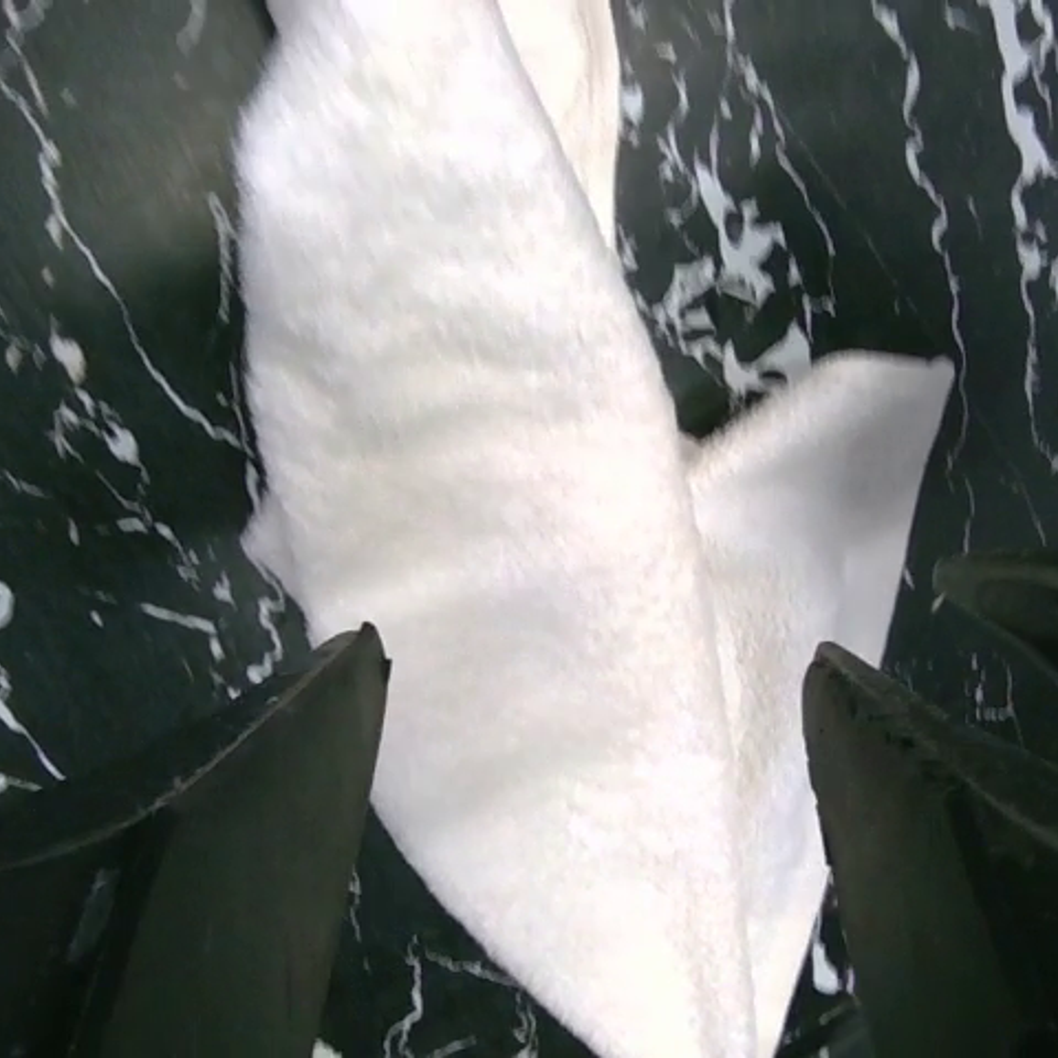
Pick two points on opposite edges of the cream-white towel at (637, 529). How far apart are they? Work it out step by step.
Physical span: about 19.4 cm
Opposite edges: (247, 529), (909, 529)
Span in the image = 909 - 247 = 662 px
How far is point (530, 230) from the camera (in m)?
0.176
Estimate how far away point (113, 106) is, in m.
0.201
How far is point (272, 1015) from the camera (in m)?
0.103
